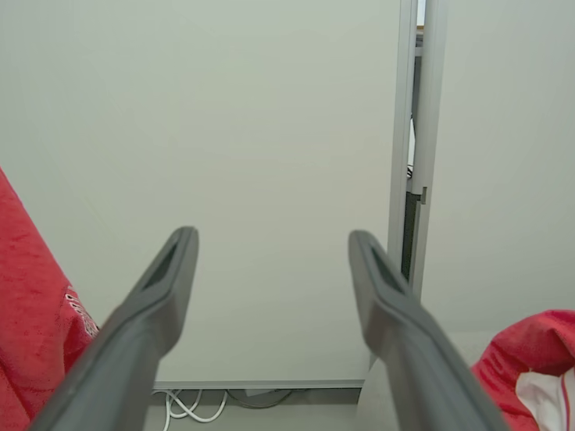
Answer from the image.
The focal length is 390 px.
Report the depth value at the surface at (211, 411). ~837 mm
The surface at (544, 217) is how far from the surface at (211, 411)? ~797 mm
Could you estimate how far the surface at (480, 21) is from the camera? ~648 mm
